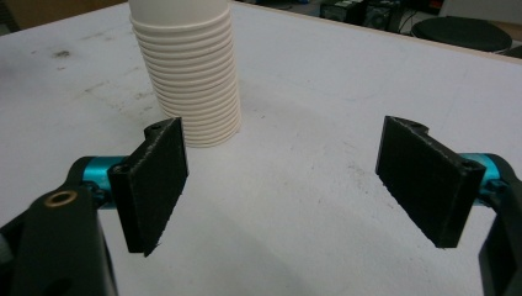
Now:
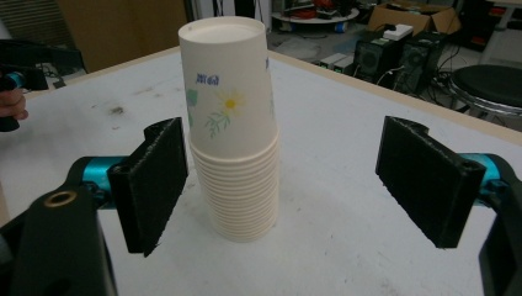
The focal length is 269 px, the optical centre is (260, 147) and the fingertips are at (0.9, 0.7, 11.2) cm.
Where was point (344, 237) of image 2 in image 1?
[309, 134]
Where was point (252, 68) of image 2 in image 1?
out of view
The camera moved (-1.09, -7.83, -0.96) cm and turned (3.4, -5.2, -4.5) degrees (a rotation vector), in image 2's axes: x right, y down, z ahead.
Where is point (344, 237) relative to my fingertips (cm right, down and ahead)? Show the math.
Match in image 1: (309, 134)
Lens distortion: small
Without the rotation = (309, 134) rotated by (-3.4, 5.2, 4.5) degrees = (335, 155)
Parallax in y = 155 - 237 = -82 px
Pixels from centre = 155 - 147 = 8 px
Depth = (focal length · move down - pixels from centre · move ahead) / parallax = (269 · (-7.83) - 8 · (-0.96)) / (-82) = (-2106.27 - (-7.68)) / (-82) = -2098.59 / (-82) = 25.6 cm
Right of the camera = (x - centre x) · depth / focal length = (344 - 260) · 25.6 / 269 = 8.0 cm
Down from the camera = (y - centre y) · depth / focal length = (237 - 147) · 25.6 / 269 = 8.6 cm
From the fingertips = (right, down, depth) - fingertips = (8.0, 8.6, 25.6) - (0.9, 0.7, 11.2) = (7.1, 7.9, 14.4) cm
Between the fingers? no
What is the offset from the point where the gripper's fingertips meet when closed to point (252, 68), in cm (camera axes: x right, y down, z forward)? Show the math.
Match in image 1: out of view, so can't triangulate
Estimated depth ≈ 15.8 cm
Right of the camera = (x - centre x) · depth / focal length = (252 - 260) · 15.8 / 269 = -0.5 cm
Down from the camera = (y - centre y) · depth / focal length = (68 - 147) · 15.8 / 269 = -4.6 cm
From the fingertips = (right, down, depth) - fingertips = (-0.5, -4.6, 15.8) - (0.9, 0.7, 11.2) = (-1.4, -5.3, 4.6) cm
Between the fingers? no
